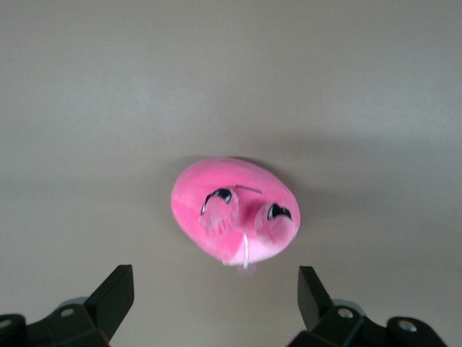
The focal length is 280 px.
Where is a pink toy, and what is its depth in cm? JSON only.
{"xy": [240, 213], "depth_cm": 33.1}
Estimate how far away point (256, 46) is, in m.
0.437
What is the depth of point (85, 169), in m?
0.476
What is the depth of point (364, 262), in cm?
50.5
